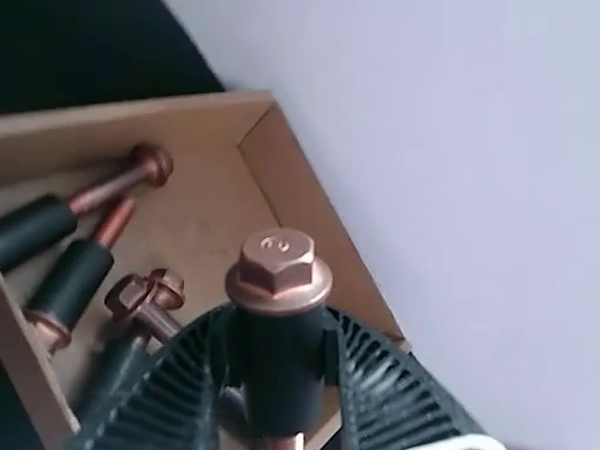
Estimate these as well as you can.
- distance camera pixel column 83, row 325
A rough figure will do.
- About 21 centimeters
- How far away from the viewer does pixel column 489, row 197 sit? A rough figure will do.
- About 27 centimeters
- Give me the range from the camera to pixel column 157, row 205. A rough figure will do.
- About 25 centimeters
